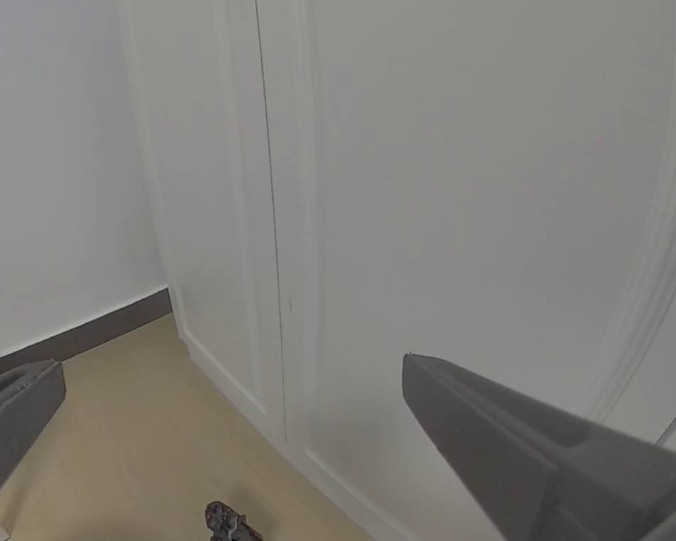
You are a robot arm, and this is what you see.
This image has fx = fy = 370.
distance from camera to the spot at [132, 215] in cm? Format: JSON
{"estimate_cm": 85.1}
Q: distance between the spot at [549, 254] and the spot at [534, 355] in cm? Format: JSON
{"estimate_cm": 8.2}
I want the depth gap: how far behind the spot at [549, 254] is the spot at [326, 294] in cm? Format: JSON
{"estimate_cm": 16.9}
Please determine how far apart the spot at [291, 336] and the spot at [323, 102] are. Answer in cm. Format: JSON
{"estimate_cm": 30.8}
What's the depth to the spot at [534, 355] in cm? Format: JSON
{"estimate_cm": 27.5}
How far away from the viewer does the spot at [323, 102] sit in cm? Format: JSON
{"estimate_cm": 29.5}
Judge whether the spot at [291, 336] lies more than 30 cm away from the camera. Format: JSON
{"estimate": true}
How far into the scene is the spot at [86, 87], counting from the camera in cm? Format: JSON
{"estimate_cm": 62.1}
